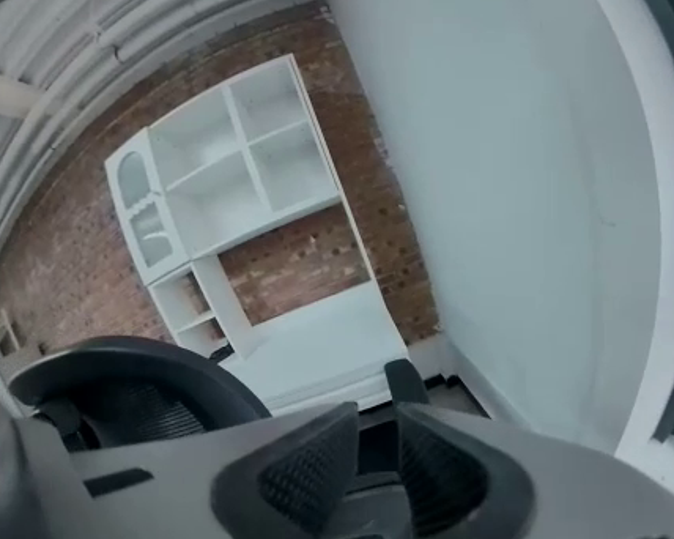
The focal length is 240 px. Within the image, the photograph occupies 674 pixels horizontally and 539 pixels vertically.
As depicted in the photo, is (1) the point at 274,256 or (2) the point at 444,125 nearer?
(2) the point at 444,125

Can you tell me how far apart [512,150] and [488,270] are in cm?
34.8

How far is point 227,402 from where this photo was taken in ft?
0.79

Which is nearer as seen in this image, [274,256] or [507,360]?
[507,360]

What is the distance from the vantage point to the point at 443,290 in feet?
3.48

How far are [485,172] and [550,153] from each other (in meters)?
0.20

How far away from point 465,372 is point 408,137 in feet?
3.89

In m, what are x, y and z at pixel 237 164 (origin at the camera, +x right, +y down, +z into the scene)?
(-0.444, -0.456, 1.003)

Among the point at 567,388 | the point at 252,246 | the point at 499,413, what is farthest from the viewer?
the point at 252,246

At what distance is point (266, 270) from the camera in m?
1.28

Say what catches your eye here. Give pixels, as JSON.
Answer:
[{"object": "chair backrest", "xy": [134, 374]}]

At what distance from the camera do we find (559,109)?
21.5cm

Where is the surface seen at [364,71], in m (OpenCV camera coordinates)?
(0.094, -0.948, 0.976)

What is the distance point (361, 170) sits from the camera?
118.2 centimetres

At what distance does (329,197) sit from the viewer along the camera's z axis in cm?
92.6

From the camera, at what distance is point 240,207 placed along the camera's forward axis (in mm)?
1142

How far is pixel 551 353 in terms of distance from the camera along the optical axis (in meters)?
0.38

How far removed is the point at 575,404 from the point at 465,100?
72.4 centimetres
